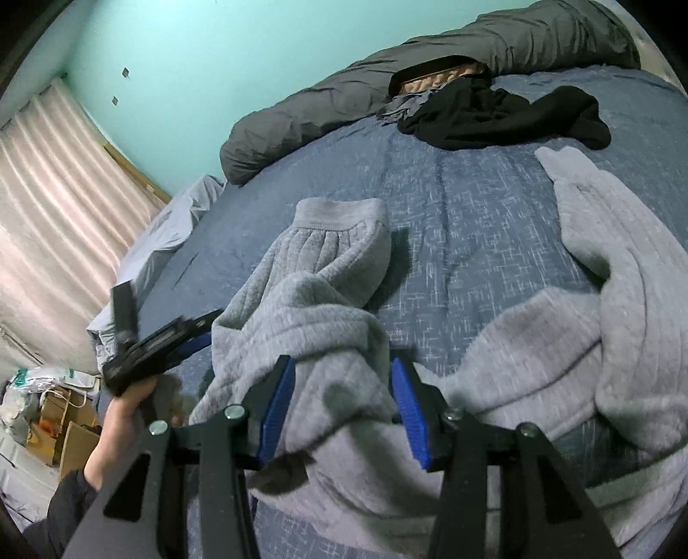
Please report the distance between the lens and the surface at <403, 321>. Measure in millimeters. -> 241 millimeters
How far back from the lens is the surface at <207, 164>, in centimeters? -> 136.2 centimeters
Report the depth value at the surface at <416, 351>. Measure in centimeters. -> 21.8 centimeters
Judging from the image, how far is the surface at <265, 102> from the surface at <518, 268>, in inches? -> 52.5 inches
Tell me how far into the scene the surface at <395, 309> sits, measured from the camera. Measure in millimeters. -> 254 millimeters
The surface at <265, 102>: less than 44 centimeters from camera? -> no
